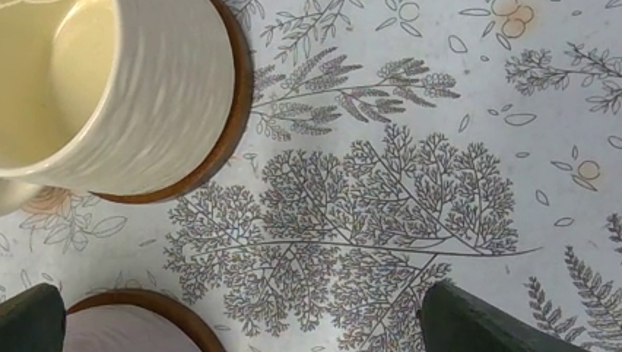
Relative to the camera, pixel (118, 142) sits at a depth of 21.1 centimeters.
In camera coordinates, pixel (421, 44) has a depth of 26.9 centimeters.
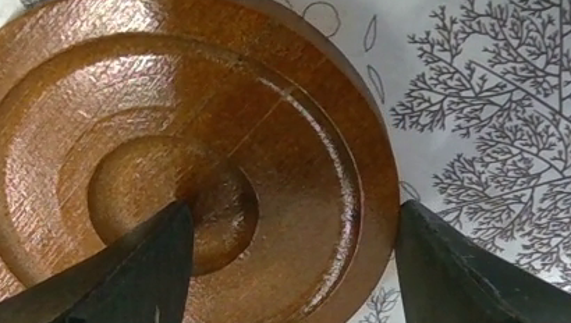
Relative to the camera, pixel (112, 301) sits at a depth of 8.8 centimeters.
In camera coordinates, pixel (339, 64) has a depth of 12.5 centimeters.
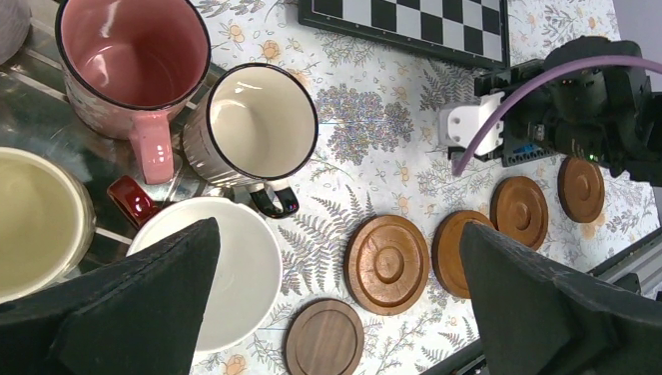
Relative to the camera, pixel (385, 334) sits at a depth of 47.3 centimeters.
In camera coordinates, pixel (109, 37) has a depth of 33.4 centimeters.
